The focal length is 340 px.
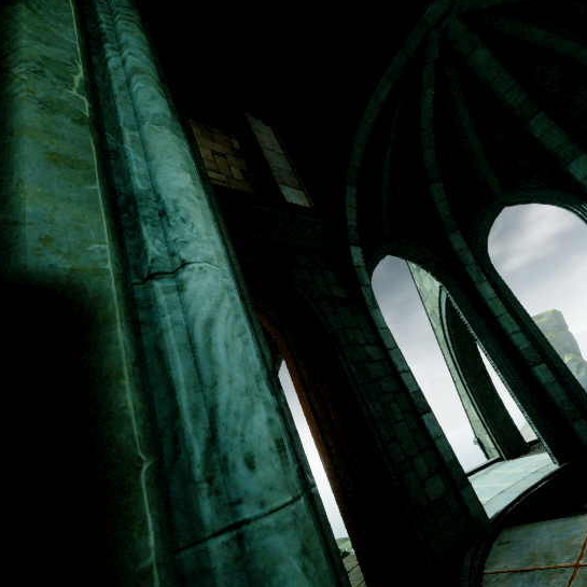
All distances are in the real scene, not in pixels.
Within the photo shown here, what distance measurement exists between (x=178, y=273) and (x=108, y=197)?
14.4 inches

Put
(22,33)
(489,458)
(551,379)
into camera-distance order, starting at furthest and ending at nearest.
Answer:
(489,458)
(551,379)
(22,33)

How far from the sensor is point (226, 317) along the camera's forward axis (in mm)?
895

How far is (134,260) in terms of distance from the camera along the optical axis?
98 cm

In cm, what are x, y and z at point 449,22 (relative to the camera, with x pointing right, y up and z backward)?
(285, 494, -605)

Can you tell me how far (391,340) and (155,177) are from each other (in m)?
6.03

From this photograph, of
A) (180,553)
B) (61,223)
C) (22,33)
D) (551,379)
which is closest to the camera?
(180,553)

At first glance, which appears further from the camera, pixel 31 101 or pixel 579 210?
pixel 579 210

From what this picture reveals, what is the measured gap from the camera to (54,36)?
132 centimetres

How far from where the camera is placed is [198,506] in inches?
27.2

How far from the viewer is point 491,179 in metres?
8.46

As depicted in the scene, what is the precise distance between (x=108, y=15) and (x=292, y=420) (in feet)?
6.17

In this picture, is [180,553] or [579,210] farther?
[579,210]

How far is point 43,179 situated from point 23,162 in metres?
0.07

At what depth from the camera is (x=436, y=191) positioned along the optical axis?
8206 millimetres

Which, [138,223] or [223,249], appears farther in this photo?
[223,249]

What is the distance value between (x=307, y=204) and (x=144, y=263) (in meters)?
6.07

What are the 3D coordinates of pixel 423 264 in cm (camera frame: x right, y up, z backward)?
(335, 75, -863)

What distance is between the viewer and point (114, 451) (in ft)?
2.25

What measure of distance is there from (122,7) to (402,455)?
5.62 meters

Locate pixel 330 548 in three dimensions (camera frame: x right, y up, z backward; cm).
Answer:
(9, -64, -87)

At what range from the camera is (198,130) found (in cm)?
705

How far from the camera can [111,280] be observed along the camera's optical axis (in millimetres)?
885
